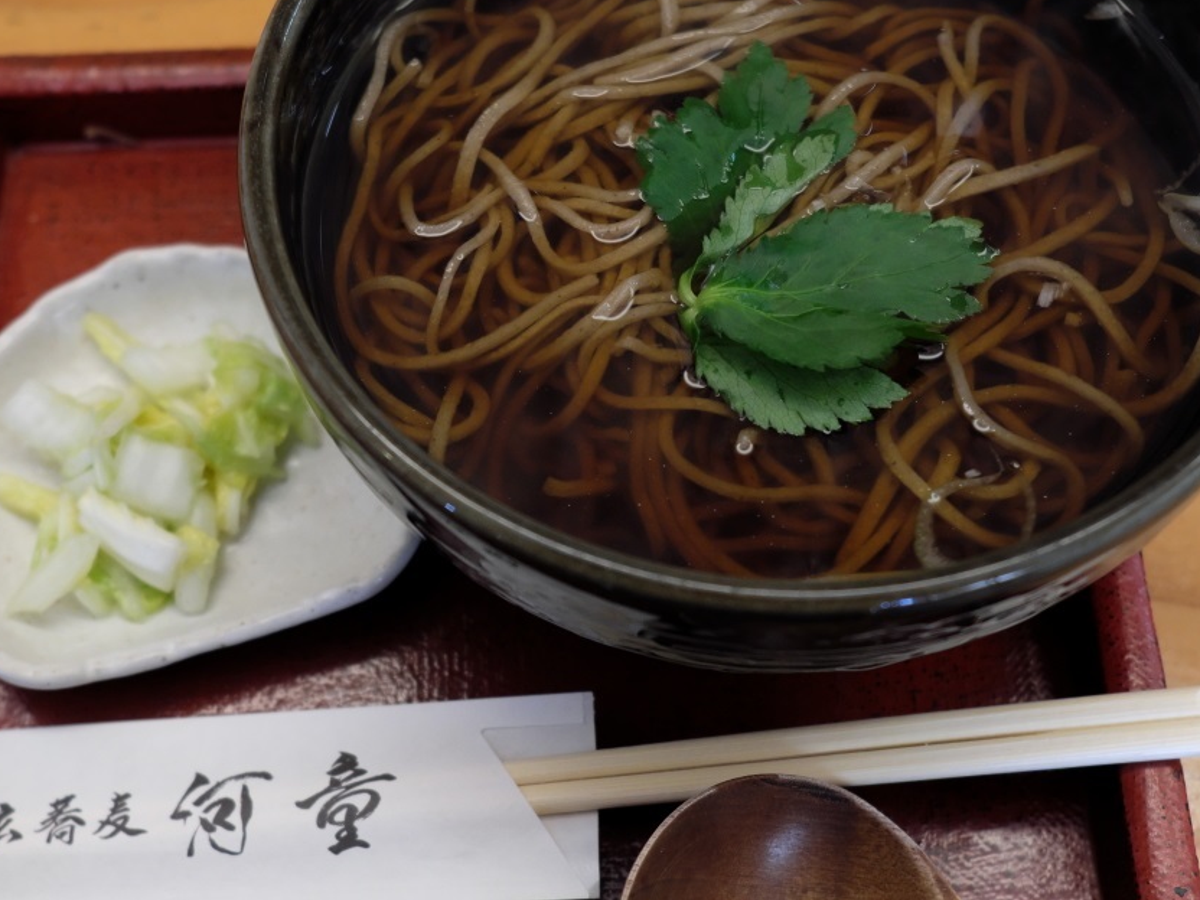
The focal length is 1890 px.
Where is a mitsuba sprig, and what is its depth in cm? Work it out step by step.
Position in the image: (801, 273)
Edges: (697, 101), (887, 406)
Size in pixels = sqrt((887 - 697)**2 + (406 - 101)**2) = 359 px
Physical size ~ 5.3 cm
Distance from the camera = focal length * physical size / size in pixels = 1890 * 5.3 / 359 = 27.9 cm
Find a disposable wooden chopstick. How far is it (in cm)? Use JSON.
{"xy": [912, 747], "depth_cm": 28.5}
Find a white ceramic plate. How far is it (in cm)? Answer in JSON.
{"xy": [260, 564], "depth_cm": 31.9}
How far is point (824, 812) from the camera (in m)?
0.277
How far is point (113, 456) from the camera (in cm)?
31.8
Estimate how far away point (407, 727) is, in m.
0.297
